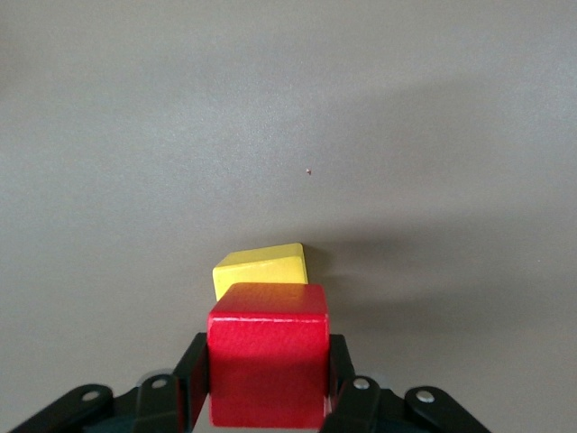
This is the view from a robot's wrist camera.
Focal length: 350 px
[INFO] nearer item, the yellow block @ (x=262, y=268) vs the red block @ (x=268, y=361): the red block
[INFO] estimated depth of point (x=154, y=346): 23.8 cm
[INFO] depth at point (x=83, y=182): 22.7 cm
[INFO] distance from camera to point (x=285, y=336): 14.1 cm
